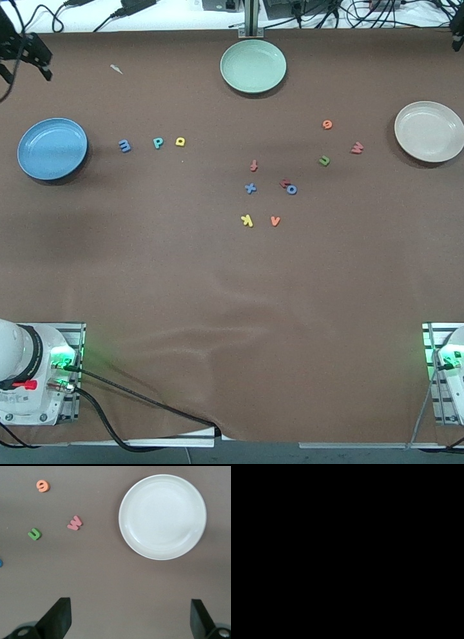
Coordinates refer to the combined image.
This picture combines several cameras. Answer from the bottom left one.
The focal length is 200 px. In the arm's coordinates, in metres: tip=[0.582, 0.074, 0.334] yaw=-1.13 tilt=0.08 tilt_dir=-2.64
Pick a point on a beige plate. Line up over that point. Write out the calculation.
Beige plate: pixel (162, 517)
Going straight down, the gripper lands at: (139, 527)
Error right in the picture ≈ 0.055 m
Error up in the picture ≈ 0.024 m
Picture right, in the arm's axes = (cos(yaw), sin(yaw)) = (cos(-1.13), sin(-1.13)) = (0.427, -0.904)
Picture up, in the arm's axes = (-sin(yaw), cos(yaw)) = (0.904, 0.427)
Move = error right * picture right + error up * picture up = 0.055 * (0.427, -0.904) + 0.024 * (0.904, 0.427) = (0.045, -0.039) m
Goal = tip + move = (0.582, 0.074) + (0.045, -0.039) = (0.627, 0.035) m
Length of the move = sqrt(0.045^2 + (-0.039)^2) = 0.060 m
Lined up before moving (within 0.02 m)? 0.060 >= 0.02, so no
